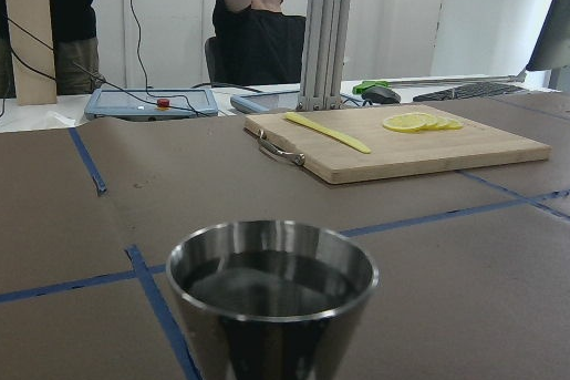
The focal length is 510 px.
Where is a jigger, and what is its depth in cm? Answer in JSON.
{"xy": [272, 293], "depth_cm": 19.5}
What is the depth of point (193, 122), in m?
0.770
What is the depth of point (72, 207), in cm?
47.9
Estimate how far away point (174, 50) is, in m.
2.715
